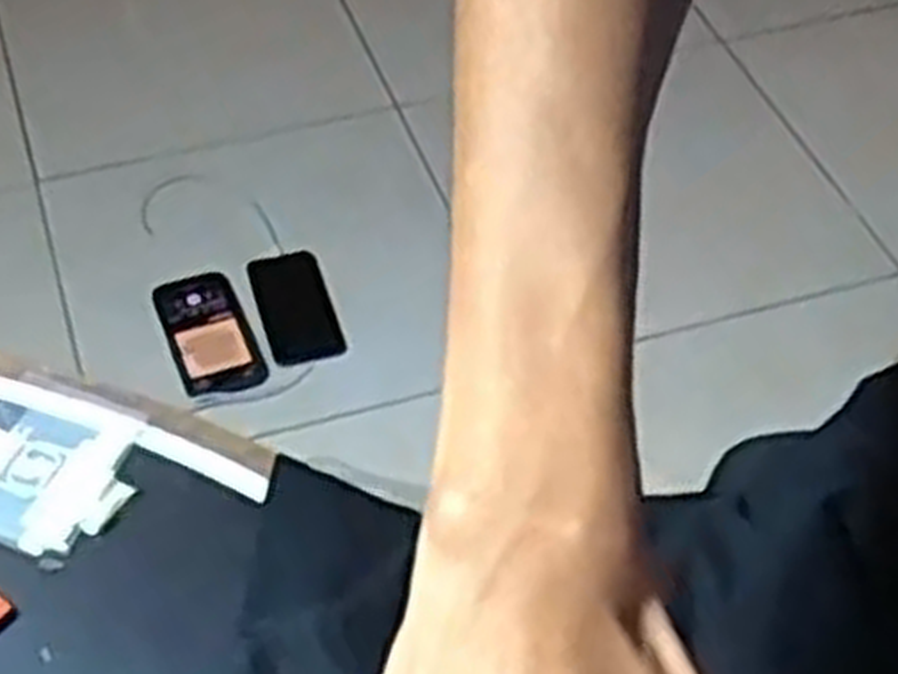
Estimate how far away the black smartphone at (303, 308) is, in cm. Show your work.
Opposite edges: (278, 255), (312, 361)
Physical span across the view ~ 10.6 cm
Span in the image = sqrt((312 - 278)**2 + (361 - 255)**2) = 111 px
Focal length ~ 1380 px
Distance = focal length * physical span / span in the image = 1380 * 10.6 / 111 = 131.8 cm
